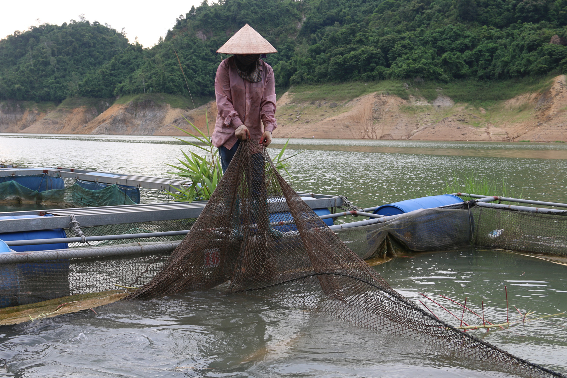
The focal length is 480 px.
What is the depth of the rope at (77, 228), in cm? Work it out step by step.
Edges: (69, 214), (81, 242)
Real size ≈ 30.8 cm
Apparent size = √((81 − 69)² + (242 − 214)²) = 30 px
Distance from the camera = focal length × real size / apparent size = 480 × 30.8 / 30 = 492.8 cm
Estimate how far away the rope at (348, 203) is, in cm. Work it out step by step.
Edges: (339, 195), (359, 210)
Real size ≈ 36.5 cm
Apparent size = √((359 − 339)² + (210 − 195)²) = 25 px
Distance from the camera = focal length × real size / apparent size = 480 × 36.5 / 25 = 700.8 cm
